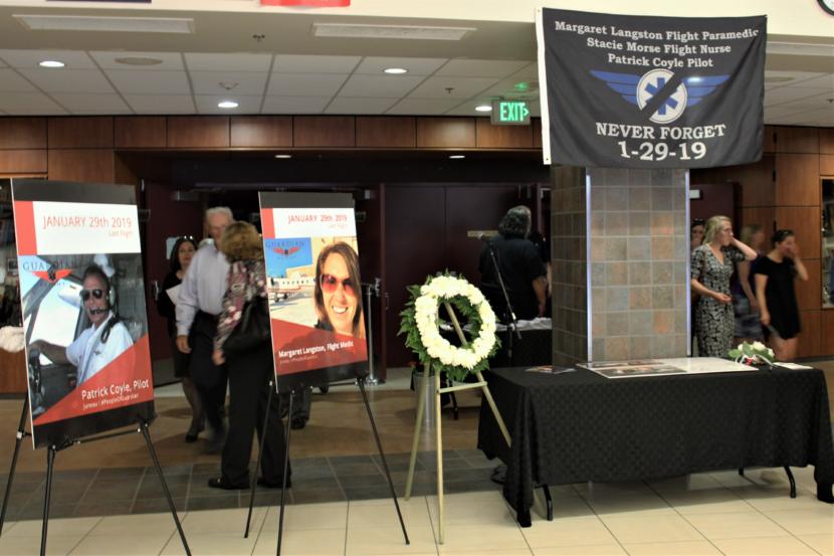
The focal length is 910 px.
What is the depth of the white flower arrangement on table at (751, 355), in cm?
514.1
